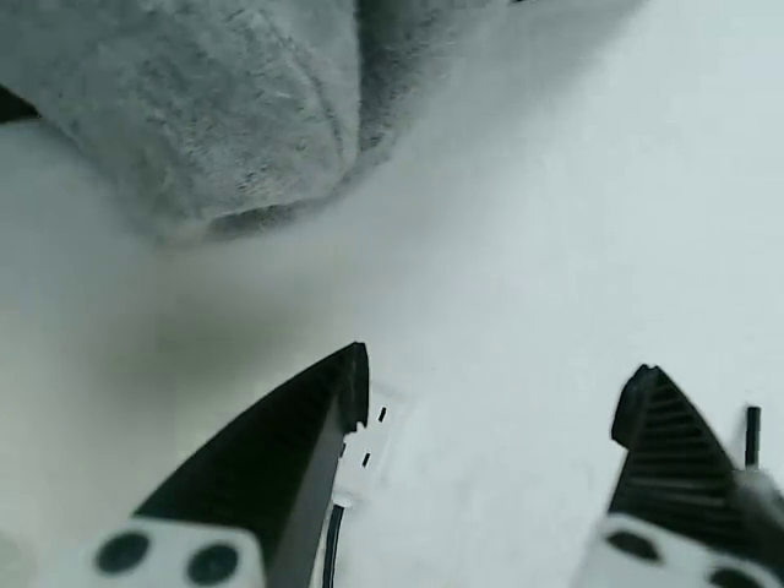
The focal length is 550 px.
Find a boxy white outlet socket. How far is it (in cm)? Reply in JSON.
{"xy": [365, 447], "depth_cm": 28.9}
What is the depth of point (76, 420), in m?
0.332
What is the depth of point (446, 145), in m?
0.317
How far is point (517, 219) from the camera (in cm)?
29.9
